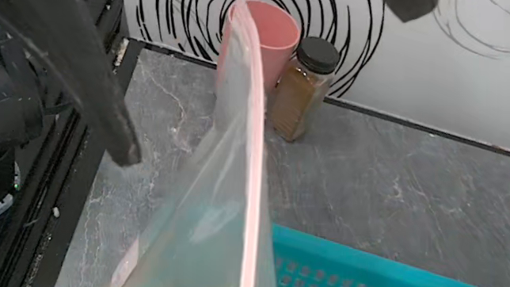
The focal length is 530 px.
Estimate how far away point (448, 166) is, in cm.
63.9
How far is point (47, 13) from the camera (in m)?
0.104
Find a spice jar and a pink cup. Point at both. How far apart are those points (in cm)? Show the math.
Spice jar: at (301, 91), depth ≈ 56.1 cm
Pink cup: at (279, 32), depth ≈ 56.4 cm
Difference across the image ≈ 6.3 cm
Depth difference = 56.4 − 56.1 = 0.3 cm
Total distance = √(difference across the image² + depth difference²) = √(6.3² + 0.3²) = 6.3 cm
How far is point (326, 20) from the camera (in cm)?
67.6
